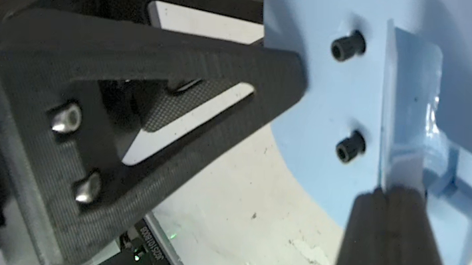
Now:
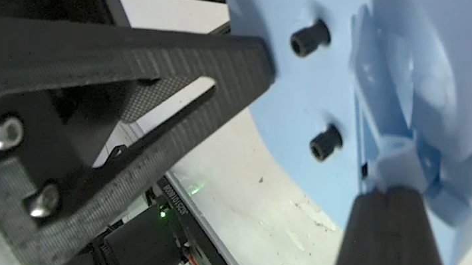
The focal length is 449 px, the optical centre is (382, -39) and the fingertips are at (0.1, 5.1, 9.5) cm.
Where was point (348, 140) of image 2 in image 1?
[371, 145]
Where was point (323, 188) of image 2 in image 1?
[343, 197]
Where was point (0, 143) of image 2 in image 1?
[62, 126]
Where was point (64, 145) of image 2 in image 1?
[108, 140]
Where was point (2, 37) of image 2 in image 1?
[78, 29]
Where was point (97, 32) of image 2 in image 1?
[157, 33]
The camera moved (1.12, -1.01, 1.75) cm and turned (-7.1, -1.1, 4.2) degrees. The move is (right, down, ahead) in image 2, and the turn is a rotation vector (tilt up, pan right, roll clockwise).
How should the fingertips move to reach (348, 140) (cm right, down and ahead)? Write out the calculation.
Match in image 1: (371, 145)
Lens distortion: small
With the camera's turn undone = (371, 145) rotated by (7.1, 1.1, -4.2) degrees = (391, 83)
Shift in y = 83 - 140 = -57 px
Pixels from centre = 83 - (-39) = 122 px
Depth = (focal length * move down - pixels from centre * move ahead) / shift = (449 * (-1.01) - 122 * 1.75) / (-57) = (-453.49 - 213.5) / (-57) = -666.99 / (-57) = 11.7 cm
Right of the camera: about -0.9 cm
Down from the camera: about 4.4 cm
From the fingertips = (right, down, depth) - fingertips = (-0.9, 4.4, 11.7) - (0.1, 5.1, 9.5) = (-1.0, -0.7, 2.2) cm
Between the fingers? no
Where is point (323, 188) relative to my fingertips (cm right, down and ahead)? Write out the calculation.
Match in image 1: (343, 197)
Lens distortion: small
With the camera's turn undone = (343, 197) rotated by (7.1, 1.1, -4.2) degrees = (368, 132)
Shift in y = 132 - 188 = -56 px
Pixels from centre = 132 - (-39) = 171 px
Depth = (focal length * move down - pixels from centre * move ahead) / shift = (449 * (-1.01) - 171 * 1.75) / (-56) = (-453.49 - 299.25) / (-56) = -752.74 / (-56) = 13.4 cm
Right of the camera: about -1.8 cm
Down from the camera: about 6.3 cm
From the fingertips = (right, down, depth) - fingertips = (-1.8, 6.3, 13.4) - (0.1, 5.1, 9.5) = (-1.9, 1.2, 3.9) cm
Between the fingers? no
